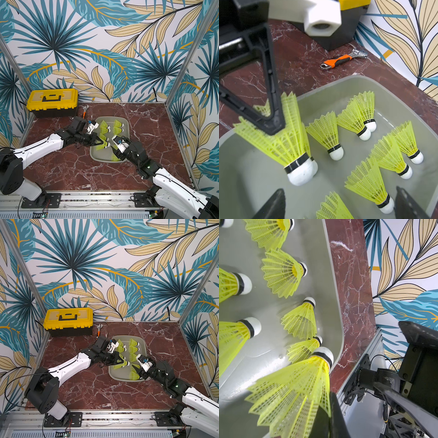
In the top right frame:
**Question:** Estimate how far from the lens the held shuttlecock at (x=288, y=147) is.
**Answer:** Around 15.9 cm

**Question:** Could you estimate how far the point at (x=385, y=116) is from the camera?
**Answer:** Around 38.5 cm

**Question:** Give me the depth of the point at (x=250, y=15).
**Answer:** Around 10.5 cm

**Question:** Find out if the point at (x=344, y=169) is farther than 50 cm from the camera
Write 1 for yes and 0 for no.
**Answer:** 0

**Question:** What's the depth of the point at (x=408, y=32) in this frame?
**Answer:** Around 50.0 cm

